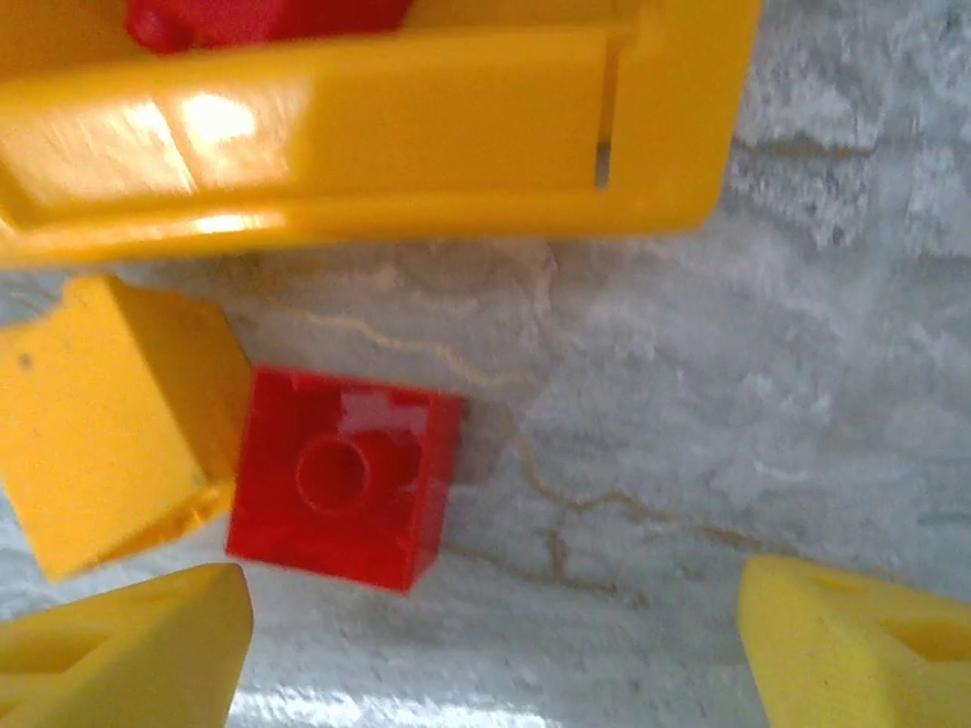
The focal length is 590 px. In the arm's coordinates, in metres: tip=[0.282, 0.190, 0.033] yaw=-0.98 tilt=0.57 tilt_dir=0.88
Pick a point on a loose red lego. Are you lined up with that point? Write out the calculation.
Loose red lego: at (345, 475)
Where the gripper would land: (511, 562)
Offset right in the picture ≈ -0.026 m
Offset up in the picture ≈ 0.017 m
Picture right, in the arm's axes = (cos(yaw), sin(yaw)) = (cos(-0.98), sin(-0.98)) = (0.557, -0.830)
Picture up, in the arm's axes = (-sin(yaw), cos(yaw)) = (0.830, 0.557)
Move = offset right * picture right + offset up * picture up = -0.026 * (0.557, -0.830) + 0.017 * (0.830, 0.557) = (0.000, 0.031) m
Goal = tip + move = (0.282, 0.190) + (0.000, 0.031) = (0.282, 0.221) m
Length of the move = sqrt(0.000^2 + 0.031^2) = 0.031 m
Lined up (within 0.02 m)? 0.031 >= 0.02, so no
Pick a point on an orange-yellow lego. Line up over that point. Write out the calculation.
Orange-yellow lego: at (114, 417)
Where the gripper would land: (511, 562)
Offset right in the picture ≈ -0.057 m
Offset up in the picture ≈ 0.027 m
Picture right, in the arm's axes = (cos(yaw), sin(yaw)) = (cos(-0.98), sin(-0.98)) = (0.557, -0.830)
Picture up, in the arm's axes = (-sin(yaw), cos(yaw)) = (0.830, 0.557)
Move = offset right * picture right + offset up * picture up = -0.057 * (0.557, -0.830) + 0.027 * (0.830, 0.557) = (-0.009, 0.062) m
Goal = tip + move = (0.282, 0.190) + (-0.009, 0.062) = (0.273, 0.252) m
Length of the move = sqrt((-0.009)^2 + 0.062^2) = 0.063 m
Lined up to begin with (within 0.02 m)? 0.063 >= 0.02, so no
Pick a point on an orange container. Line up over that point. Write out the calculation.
Orange container: at (380, 122)
Where the gripper would land: (511, 562)
Offset right in the picture ≈ -0.009 m
Offset up in the picture ≈ 0.065 m
Picture right, in the arm's axes = (cos(yaw), sin(yaw)) = (cos(-0.98), sin(-0.98)) = (0.557, -0.830)
Picture up, in the arm's axes = (-sin(yaw), cos(yaw)) = (0.830, 0.557)
Move = offset right * picture right + offset up * picture up = -0.009 * (0.557, -0.830) + 0.065 * (0.830, 0.557) = (0.049, 0.044) m
Goal = tip + move = (0.282, 0.190) + (0.049, 0.044) = (0.331, 0.234) m
Length of the move = sqrt(0.049^2 + 0.044^2) = 0.066 m
Lined up to begin with (within 0.02 m)? 0.066 >= 0.02, so no
